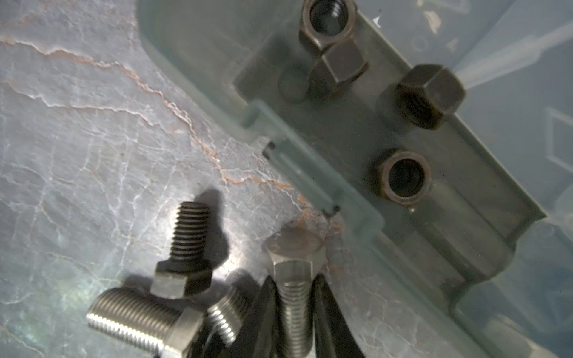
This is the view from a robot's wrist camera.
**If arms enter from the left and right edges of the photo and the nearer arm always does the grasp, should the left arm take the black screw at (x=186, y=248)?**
yes

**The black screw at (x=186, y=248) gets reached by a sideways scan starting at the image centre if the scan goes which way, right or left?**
left

